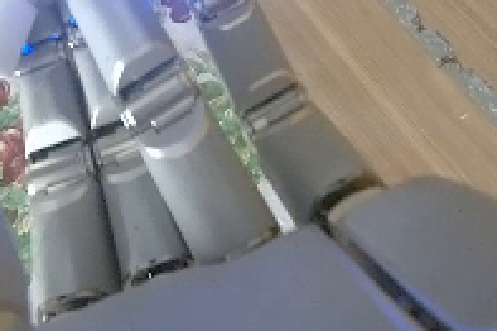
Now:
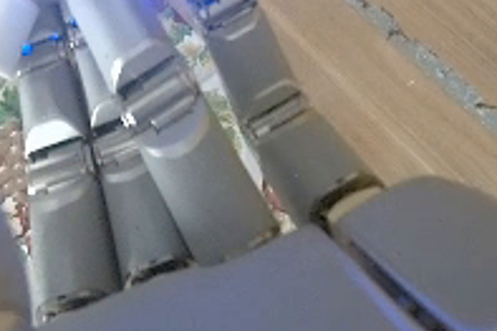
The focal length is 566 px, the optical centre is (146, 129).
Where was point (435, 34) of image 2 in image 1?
[491, 64]
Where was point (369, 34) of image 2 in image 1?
[422, 60]
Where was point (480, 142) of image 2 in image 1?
out of view
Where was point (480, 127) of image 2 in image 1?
out of view
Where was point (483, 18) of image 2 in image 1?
out of view
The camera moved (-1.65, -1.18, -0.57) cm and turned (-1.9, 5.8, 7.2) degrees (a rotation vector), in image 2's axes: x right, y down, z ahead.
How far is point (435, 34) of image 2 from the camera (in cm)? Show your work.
Same point in image 1: (491, 64)
Lens distortion: small, but non-square pixels can throw off triangulation
Depth by eye ≈ 29.4 cm
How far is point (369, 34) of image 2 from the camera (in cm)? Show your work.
Same point in image 1: (422, 60)
Lens distortion: small, but non-square pixels can throw off triangulation
Depth by eye ≈ 34.6 cm
